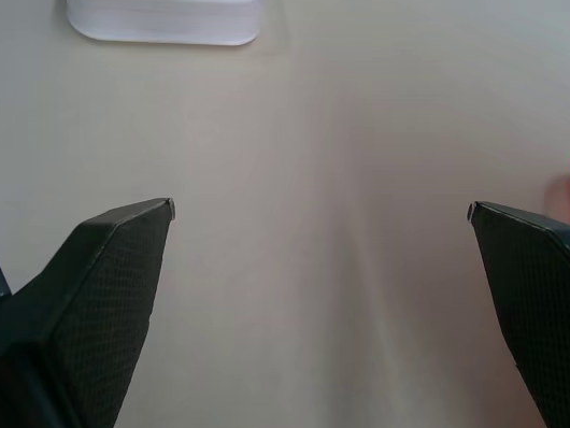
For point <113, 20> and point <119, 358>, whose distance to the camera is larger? point <113, 20>
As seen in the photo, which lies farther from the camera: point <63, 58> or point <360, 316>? point <63, 58>
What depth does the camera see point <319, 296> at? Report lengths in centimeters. 13.5
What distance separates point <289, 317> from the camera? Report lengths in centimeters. 12.9
